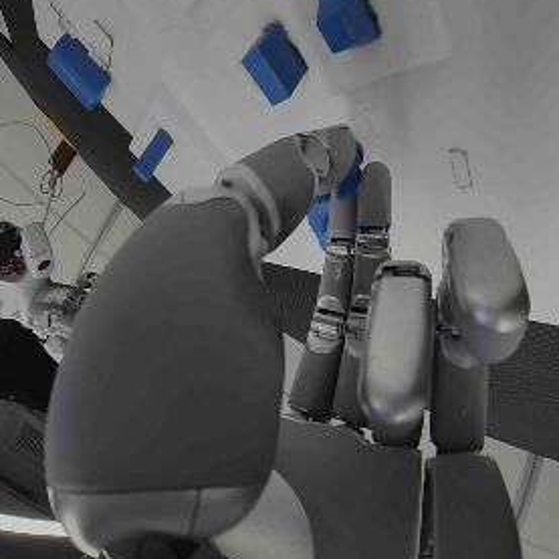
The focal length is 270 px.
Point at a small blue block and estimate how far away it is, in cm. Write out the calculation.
Location: (273, 59)
Edge pixels: (259, 41), (293, 90)
Apparent size = √((293 - 259)² + (90 - 41)²) = 60 px
Actual size ≈ 2.1 cm
Depth = focal length · actual size / apparent size = 270 · 2.1 / 60 = 9.4 cm
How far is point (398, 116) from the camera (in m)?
0.106
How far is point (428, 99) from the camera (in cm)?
9.2
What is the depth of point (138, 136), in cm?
25.2
